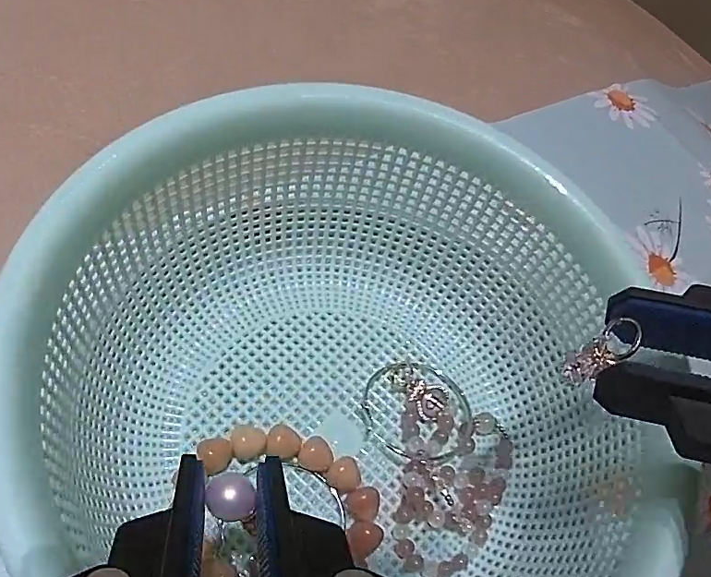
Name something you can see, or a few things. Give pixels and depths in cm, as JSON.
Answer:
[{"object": "pearl earring", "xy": [232, 495], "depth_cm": 12.3}, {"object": "basket", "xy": [511, 178], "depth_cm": 20.2}]

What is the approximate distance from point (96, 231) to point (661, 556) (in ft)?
0.618

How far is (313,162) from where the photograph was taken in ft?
0.680

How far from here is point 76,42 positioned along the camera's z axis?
11.79 inches

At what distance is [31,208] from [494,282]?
0.202m

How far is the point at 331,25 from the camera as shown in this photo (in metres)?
0.356

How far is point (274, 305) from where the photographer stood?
0.227 metres

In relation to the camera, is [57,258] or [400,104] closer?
[57,258]

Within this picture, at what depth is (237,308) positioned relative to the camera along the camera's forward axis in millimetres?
222

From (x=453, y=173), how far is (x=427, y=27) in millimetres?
226

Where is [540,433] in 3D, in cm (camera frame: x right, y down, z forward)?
(7.5, 5.4, 21.1)

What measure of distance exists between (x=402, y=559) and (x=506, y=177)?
0.460 ft

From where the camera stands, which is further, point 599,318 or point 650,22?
point 650,22

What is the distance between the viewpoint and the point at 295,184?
21.4cm

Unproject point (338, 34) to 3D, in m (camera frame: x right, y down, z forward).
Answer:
(-0.004, -0.167, 0.351)

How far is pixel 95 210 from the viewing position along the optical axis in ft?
0.494

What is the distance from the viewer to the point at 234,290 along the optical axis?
0.223 metres

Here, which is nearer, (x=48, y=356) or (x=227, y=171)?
(x=48, y=356)
